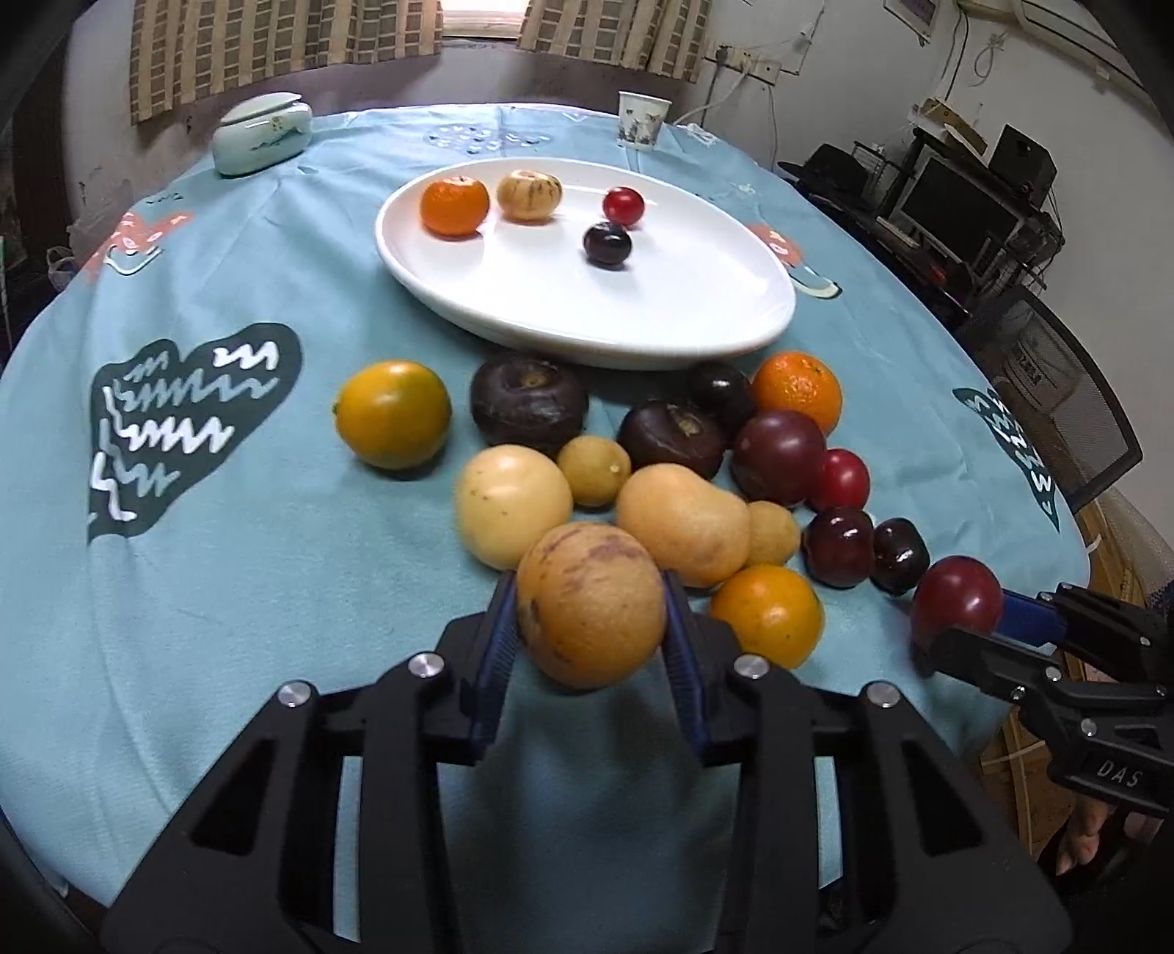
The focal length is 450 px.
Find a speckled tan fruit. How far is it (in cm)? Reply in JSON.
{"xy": [588, 584], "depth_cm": 9.5}
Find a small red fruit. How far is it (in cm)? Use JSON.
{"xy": [845, 481], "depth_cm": 16.9}
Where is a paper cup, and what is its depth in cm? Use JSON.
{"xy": [642, 114], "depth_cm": 46.7}
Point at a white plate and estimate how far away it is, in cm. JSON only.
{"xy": [698, 289], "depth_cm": 27.0}
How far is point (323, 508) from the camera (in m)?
0.139
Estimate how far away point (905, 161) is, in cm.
99.1
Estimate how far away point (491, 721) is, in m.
0.074
